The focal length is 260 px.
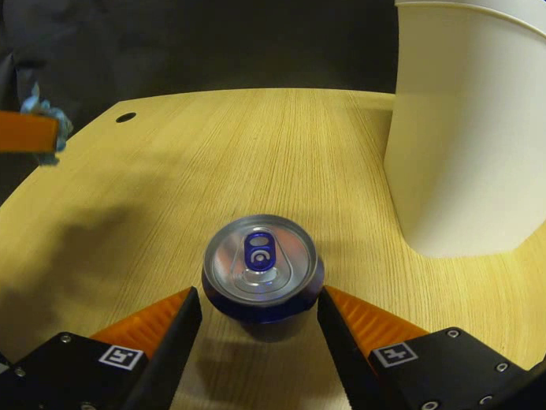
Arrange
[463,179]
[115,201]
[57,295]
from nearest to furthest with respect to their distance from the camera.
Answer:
[463,179]
[57,295]
[115,201]

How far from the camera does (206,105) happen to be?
0.494 m

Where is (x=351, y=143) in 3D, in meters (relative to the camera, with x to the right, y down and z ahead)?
(0.119, -0.104, 0.359)

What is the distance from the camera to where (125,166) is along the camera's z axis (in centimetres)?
35.6

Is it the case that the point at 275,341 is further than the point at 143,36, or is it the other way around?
the point at 143,36

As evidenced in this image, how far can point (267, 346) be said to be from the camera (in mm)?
169

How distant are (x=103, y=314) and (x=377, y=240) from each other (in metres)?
0.285

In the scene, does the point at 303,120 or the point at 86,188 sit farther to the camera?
the point at 303,120

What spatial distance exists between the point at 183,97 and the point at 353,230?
534mm

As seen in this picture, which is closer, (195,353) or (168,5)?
(195,353)

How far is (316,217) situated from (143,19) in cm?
63.0

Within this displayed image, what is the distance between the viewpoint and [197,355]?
0.163 m

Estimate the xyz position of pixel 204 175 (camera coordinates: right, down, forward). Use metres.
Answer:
(-0.091, -0.044, 0.325)

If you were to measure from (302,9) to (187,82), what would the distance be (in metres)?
0.345

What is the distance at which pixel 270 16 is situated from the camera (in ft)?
1.257

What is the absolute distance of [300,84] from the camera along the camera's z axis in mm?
520

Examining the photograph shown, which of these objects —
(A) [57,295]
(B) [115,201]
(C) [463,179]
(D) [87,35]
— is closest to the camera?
(C) [463,179]

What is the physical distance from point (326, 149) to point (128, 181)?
29.6cm

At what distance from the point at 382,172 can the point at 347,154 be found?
2.37 inches

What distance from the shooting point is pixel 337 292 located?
0.142 meters

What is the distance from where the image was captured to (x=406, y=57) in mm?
184

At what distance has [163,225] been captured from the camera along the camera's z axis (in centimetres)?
26.7

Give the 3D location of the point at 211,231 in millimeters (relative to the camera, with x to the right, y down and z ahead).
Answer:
(-64, 32, 259)
